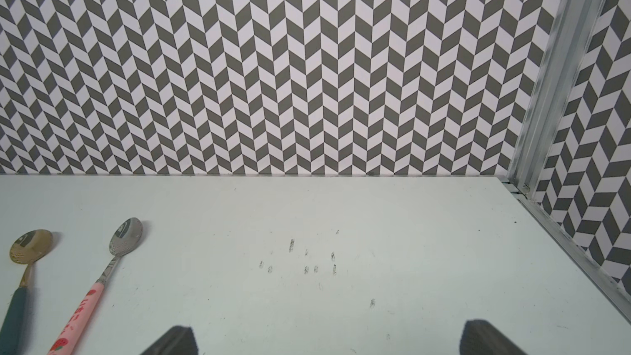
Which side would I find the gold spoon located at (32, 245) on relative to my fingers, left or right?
That's left.

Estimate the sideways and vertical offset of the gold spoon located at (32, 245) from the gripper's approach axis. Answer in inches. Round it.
It's 13 inches to the left and 5 inches down.

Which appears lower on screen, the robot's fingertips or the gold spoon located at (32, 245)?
The robot's fingertips are lower in the photo.

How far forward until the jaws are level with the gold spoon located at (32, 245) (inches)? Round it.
8 inches or so.

